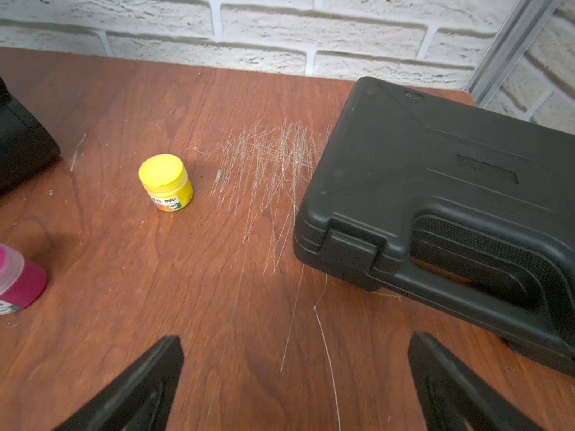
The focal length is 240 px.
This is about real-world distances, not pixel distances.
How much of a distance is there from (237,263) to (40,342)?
0.400 feet

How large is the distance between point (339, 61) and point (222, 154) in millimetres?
258

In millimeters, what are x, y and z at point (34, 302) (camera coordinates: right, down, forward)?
(-164, 53, 166)

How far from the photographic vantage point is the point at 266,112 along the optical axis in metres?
0.294

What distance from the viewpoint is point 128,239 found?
0.633 feet

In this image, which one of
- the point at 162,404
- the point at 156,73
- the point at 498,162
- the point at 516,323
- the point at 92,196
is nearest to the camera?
the point at 162,404

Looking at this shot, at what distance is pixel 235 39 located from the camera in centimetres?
36.1

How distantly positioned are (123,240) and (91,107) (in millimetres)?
184

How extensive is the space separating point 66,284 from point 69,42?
15.65 inches

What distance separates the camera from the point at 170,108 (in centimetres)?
28.8

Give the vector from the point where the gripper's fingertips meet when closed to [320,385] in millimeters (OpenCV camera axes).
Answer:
(15, 45, 48)

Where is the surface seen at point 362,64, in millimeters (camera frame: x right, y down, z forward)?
(119, -223, 376)

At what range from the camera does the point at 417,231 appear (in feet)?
0.521

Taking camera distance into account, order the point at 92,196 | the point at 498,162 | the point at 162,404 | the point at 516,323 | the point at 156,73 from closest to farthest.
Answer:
1. the point at 162,404
2. the point at 516,323
3. the point at 498,162
4. the point at 92,196
5. the point at 156,73

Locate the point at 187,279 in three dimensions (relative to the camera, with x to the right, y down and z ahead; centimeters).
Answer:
(-7.1, 4.2, 17.7)

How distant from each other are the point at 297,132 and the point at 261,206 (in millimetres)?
106

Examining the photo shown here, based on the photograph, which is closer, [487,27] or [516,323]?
[516,323]

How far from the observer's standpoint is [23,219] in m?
0.199

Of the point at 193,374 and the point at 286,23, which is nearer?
the point at 193,374

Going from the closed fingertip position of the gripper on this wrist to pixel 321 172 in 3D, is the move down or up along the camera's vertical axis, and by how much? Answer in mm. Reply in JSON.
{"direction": "up", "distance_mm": 76}

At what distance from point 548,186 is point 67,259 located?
34.7 centimetres

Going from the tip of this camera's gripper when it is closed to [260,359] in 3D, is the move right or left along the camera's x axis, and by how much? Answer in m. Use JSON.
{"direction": "left", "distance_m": 0.021}

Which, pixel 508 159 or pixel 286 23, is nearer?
pixel 508 159

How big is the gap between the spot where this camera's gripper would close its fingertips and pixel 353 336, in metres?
0.078

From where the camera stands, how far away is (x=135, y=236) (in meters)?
0.195

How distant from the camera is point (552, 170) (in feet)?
0.564

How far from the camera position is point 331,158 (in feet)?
0.537
